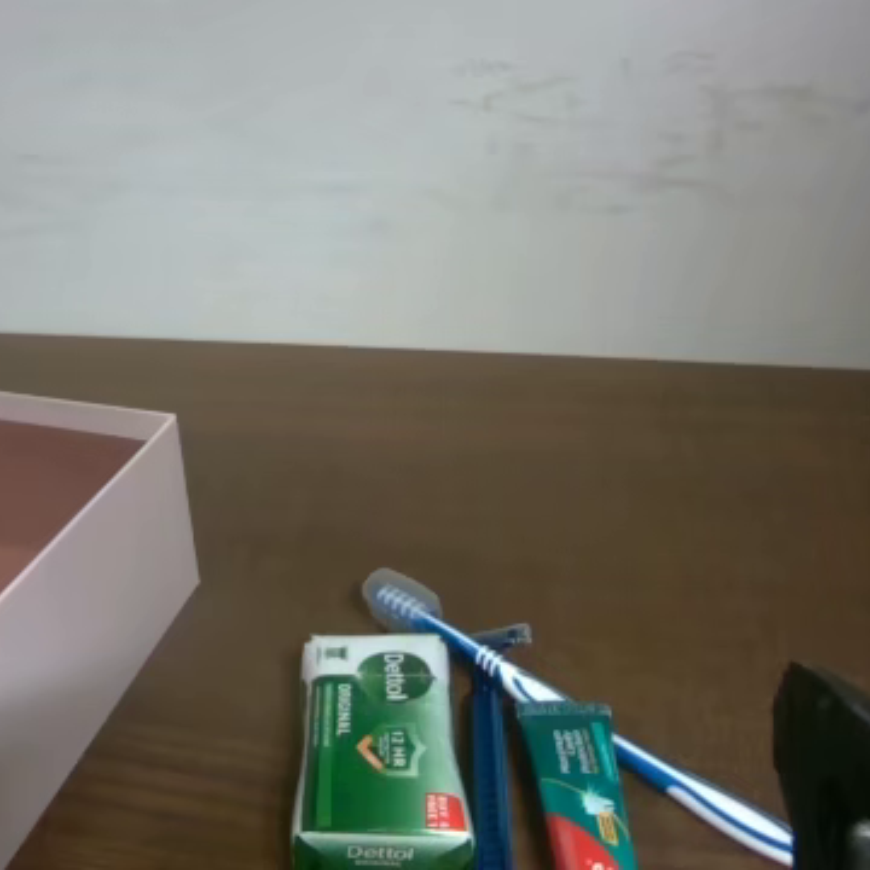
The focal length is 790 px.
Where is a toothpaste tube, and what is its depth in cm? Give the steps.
Location: (566, 726)
Edge pixels: (539, 792), (620, 779)
Apparent span = sqrt((620 - 539)**2 + (792 - 779)**2) = 82 px
Actual span ~ 2.7 cm
Distance from the camera = focal length * actual span / apparent span = 790 * 2.7 / 82 = 26.0 cm
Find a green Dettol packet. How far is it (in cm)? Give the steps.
Location: (383, 818)
Edge pixels: (305, 752), (453, 752)
Apparent span = 453 - 305 = 148 px
Actual span ~ 4.8 cm
Distance from the camera = focal length * actual span / apparent span = 790 * 4.8 / 148 = 25.6 cm
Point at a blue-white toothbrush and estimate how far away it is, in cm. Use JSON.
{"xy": [404, 605], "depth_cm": 33.3}
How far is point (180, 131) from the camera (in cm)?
57.5
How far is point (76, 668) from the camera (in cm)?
28.6
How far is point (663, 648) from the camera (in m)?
0.34
